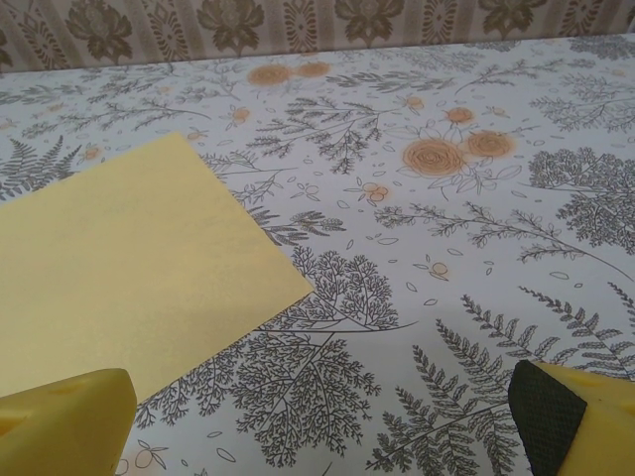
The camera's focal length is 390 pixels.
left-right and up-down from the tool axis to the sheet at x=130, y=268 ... left: 4.3 in and down: 1.4 in
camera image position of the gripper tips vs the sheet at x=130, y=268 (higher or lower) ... lower
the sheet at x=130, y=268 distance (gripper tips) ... 6.6 in
